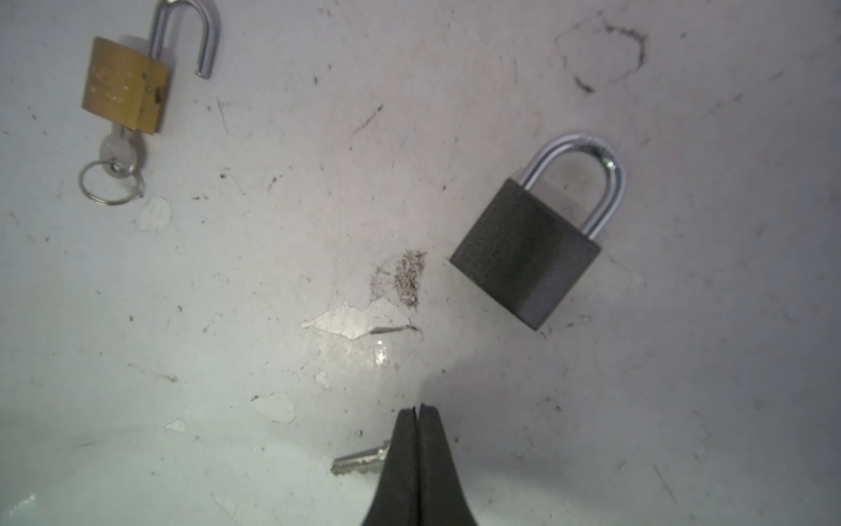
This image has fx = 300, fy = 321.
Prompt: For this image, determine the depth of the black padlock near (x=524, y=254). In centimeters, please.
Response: 8.2 centimeters

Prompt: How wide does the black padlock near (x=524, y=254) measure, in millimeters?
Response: 31 millimeters

